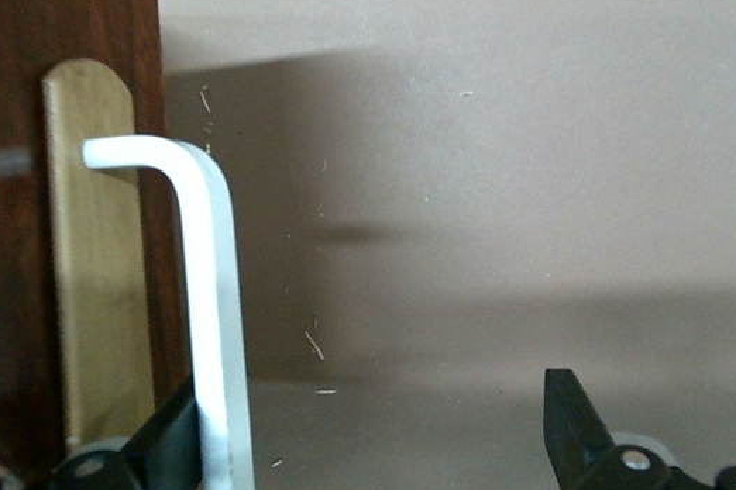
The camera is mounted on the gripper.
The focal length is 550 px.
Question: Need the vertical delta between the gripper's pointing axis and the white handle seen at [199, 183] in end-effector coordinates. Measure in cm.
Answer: up: 6.3

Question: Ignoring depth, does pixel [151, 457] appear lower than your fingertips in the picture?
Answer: yes

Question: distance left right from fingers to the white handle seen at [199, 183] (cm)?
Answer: left: 4.2

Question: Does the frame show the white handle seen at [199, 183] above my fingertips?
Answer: yes

